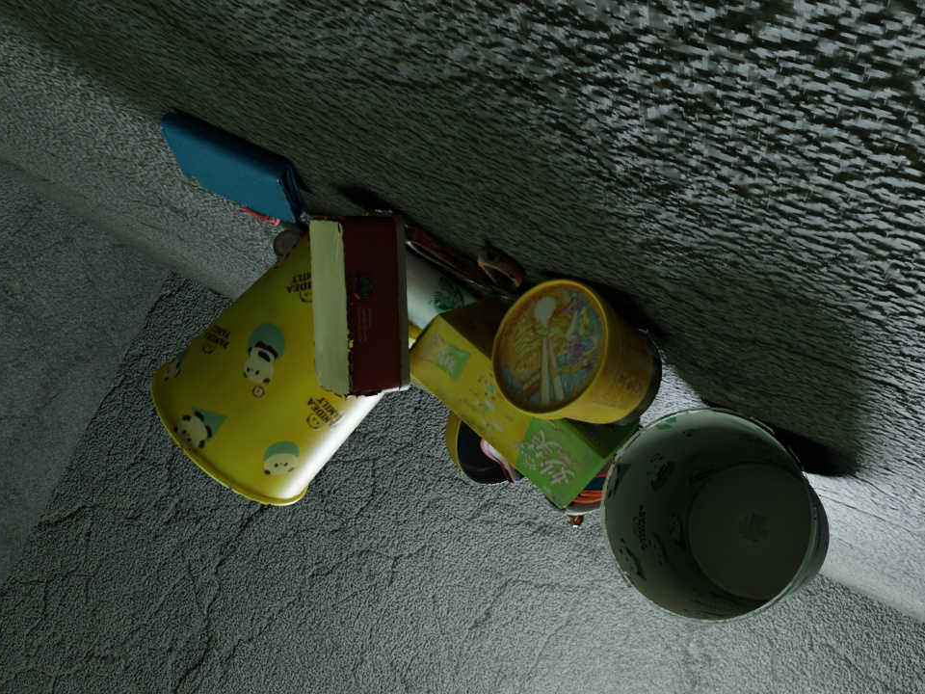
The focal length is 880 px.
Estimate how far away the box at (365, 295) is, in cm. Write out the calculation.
Edges: (356, 215), (363, 397)
Real size ≈ 17.0 cm
Apparent size = √((363 - 356)² + (397 - 215)²) = 182 px
Depth = focal length · real size / apparent size = 880 · 17.0 / 182 = 82.2 cm
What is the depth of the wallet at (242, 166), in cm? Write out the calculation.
Edges: (164, 137), (303, 200)
Real size ≈ 14.9 cm
Apparent size = √((303 - 164)² + (200 - 137)²) = 153 px
Depth = focal length · real size / apparent size = 880 · 14.9 / 153 = 85.7 cm
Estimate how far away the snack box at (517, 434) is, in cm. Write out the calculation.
Edges: (431, 321), (598, 474)
Real size ≈ 22.5 cm
Apparent size = √((598 - 431)² + (474 - 321)²) = 226 px
Depth = focal length · real size / apparent size = 880 · 22.5 / 226 = 87.6 cm
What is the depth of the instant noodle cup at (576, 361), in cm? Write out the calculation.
Edges: (492, 357), (659, 358)
Real size ≈ 14.5 cm
Apparent size = √((659 - 492)² + (358 - 357)²) = 167 px
Depth = focal length · real size / apparent size = 880 · 14.5 / 167 = 76.4 cm
